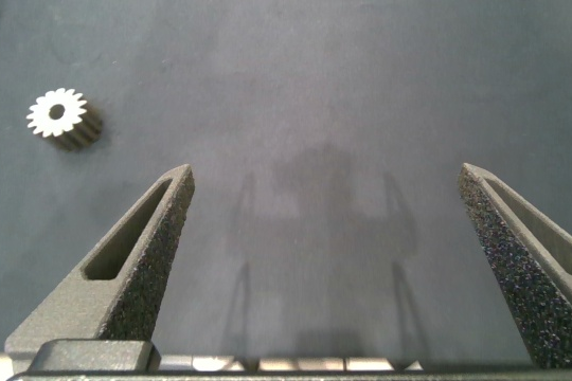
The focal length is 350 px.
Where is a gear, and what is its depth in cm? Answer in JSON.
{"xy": [64, 121], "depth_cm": 25.2}
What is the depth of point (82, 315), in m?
0.07
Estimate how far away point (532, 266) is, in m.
0.08
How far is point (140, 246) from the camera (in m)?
0.09
